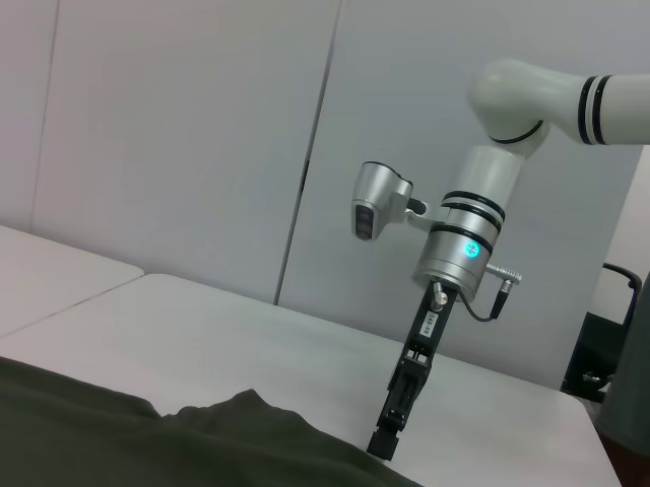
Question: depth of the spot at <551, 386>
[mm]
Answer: Roughly 787mm.

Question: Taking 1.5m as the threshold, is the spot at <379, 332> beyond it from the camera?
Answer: no

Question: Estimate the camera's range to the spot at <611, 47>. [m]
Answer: The spot at <611, 47> sits about 0.701m away.

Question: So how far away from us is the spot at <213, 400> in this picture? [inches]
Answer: Its depth is about 21.8in.

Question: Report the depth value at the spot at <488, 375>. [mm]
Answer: Its depth is about 765mm.

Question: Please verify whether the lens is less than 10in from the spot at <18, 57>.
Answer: no

